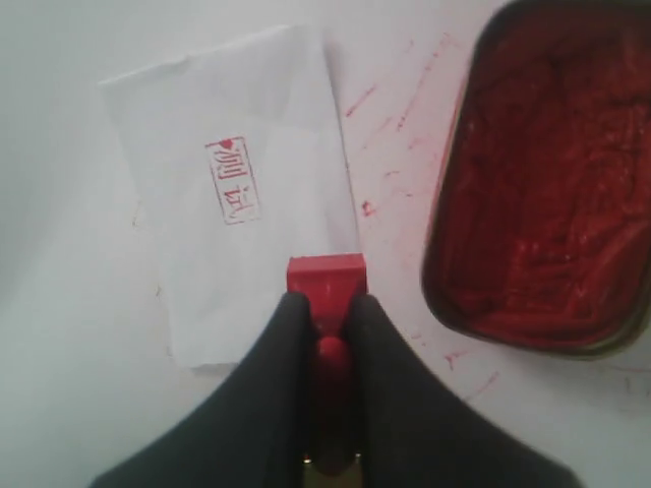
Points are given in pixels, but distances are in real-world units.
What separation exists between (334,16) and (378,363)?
0.161m

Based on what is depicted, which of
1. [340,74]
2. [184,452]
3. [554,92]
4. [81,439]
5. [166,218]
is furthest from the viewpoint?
[81,439]

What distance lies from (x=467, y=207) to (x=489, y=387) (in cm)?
8.4

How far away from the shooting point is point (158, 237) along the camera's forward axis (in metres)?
0.249

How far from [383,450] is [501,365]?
171 mm

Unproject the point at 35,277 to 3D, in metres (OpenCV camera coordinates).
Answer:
(-0.157, 0.029, 0.275)

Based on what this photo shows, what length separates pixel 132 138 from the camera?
24.1cm

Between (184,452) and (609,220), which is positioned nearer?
(184,452)

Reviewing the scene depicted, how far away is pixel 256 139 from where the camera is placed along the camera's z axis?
225 millimetres

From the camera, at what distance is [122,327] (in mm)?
267

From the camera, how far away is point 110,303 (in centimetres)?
26.6

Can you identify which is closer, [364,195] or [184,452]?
[184,452]

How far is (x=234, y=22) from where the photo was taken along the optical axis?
0.711 ft

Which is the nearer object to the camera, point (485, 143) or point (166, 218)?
point (485, 143)

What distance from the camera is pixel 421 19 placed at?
7.78 inches

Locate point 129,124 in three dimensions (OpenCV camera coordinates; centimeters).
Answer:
(-9.2, -4.7, 24.0)

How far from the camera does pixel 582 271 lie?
0.626 ft

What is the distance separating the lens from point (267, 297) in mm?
241

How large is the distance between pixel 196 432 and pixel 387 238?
16.0 centimetres

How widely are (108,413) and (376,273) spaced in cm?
17.6

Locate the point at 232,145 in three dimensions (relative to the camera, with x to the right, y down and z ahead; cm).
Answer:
(-4.2, -3.6, 22.8)

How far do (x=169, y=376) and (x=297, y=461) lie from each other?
18.7 cm

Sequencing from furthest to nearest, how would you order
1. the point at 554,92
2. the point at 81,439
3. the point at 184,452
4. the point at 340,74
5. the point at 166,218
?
the point at 81,439
the point at 166,218
the point at 340,74
the point at 554,92
the point at 184,452
